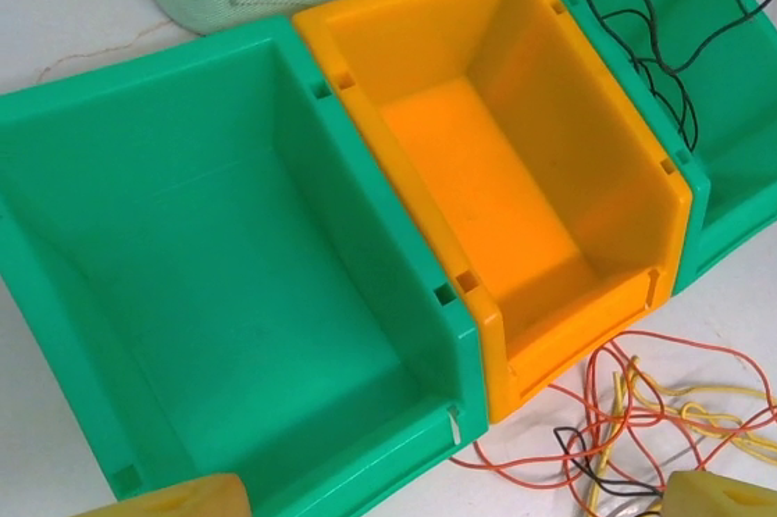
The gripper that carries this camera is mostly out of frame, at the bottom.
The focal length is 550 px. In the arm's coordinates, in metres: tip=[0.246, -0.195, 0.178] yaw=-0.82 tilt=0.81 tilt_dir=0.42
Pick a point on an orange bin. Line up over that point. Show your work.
Orange bin: pixel (548, 200)
Going straight down, the gripper lands at: (352, 486)
Error right in the picture ≈ 0.109 m
Error up in the picture ≈ 0.149 m
Picture right, in the arm's axes = (cos(yaw), sin(yaw)) = (cos(-0.82), sin(-0.82)) = (0.682, -0.731)
Picture up, in the arm's axes = (-sin(yaw), cos(yaw)) = (0.731, 0.682)
Move = error right × picture right + error up × picture up = 0.109 × (0.682, -0.731) + 0.149 × (0.731, 0.682) = (0.183, 0.022) m
Target = tip + move = (0.246, -0.195) + (0.183, 0.022) = (0.429, -0.173) m
Length of the move = √(0.183² + 0.022²) = 0.184 m
Already lined up (within 0.02 m)? 0.184 ≥ 0.02, so no
